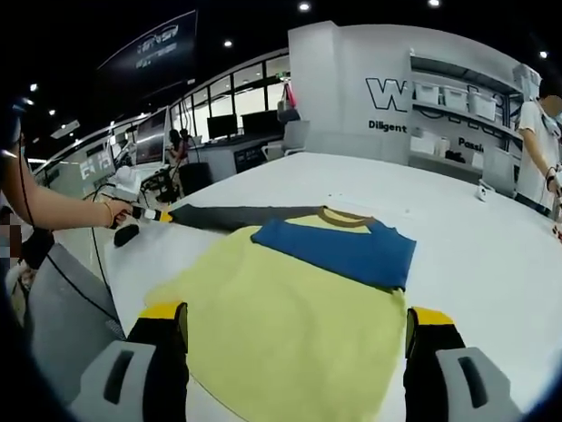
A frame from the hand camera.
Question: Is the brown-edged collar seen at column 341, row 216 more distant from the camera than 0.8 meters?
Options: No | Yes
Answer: No

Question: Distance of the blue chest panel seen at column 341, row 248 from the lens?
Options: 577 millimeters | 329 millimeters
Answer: 329 millimeters

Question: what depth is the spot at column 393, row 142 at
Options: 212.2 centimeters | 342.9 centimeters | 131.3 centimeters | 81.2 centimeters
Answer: 212.2 centimeters

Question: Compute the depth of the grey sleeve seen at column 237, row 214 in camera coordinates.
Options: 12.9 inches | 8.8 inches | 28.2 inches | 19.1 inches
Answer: 19.1 inches

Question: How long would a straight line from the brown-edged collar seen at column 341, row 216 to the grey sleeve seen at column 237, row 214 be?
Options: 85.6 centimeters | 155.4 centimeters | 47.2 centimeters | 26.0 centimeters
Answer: 26.0 centimeters

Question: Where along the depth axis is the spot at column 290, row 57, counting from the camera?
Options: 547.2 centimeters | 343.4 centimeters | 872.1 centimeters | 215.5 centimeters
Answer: 215.5 centimeters

